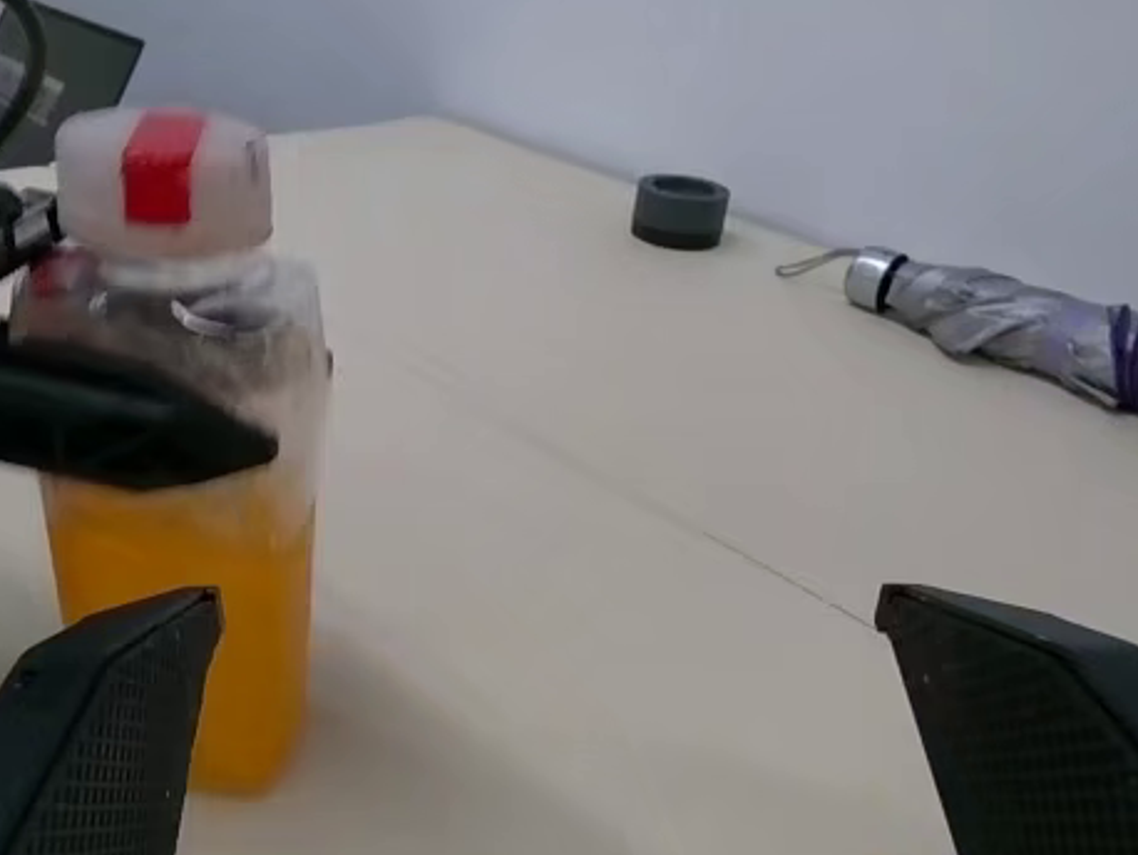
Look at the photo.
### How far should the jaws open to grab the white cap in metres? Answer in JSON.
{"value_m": 0.041}

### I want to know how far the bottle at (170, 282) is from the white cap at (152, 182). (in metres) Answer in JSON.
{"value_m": 0.020}

